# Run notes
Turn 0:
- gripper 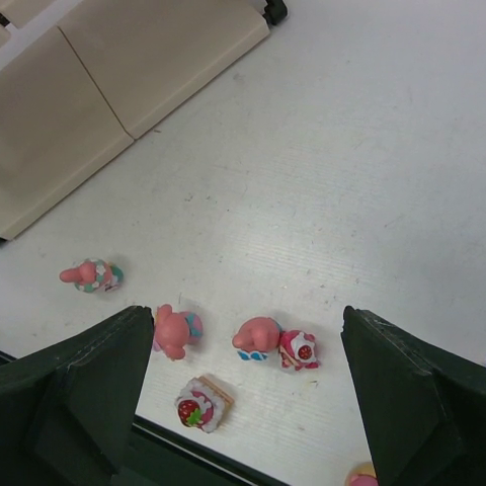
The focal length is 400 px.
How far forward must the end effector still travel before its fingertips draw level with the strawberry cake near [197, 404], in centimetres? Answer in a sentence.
Only counting the approach direction, the strawberry cake near [197, 404] is forward of the fingertip plane by 4.7 cm.
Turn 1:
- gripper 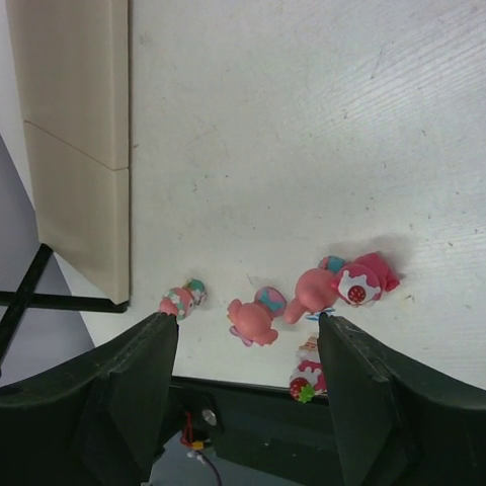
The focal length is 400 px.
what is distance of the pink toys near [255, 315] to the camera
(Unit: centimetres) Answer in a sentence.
The range from the camera to the pink toys near [255, 315] is 41.1 cm.
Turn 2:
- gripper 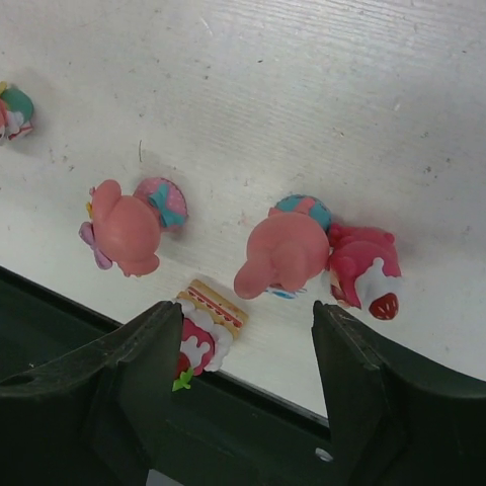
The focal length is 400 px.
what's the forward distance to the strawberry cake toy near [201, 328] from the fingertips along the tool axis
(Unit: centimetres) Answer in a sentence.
Ignoring sideways offset, the strawberry cake toy near [201, 328] is ahead of the fingertips along the gripper's pointing direction by 3.7 cm.
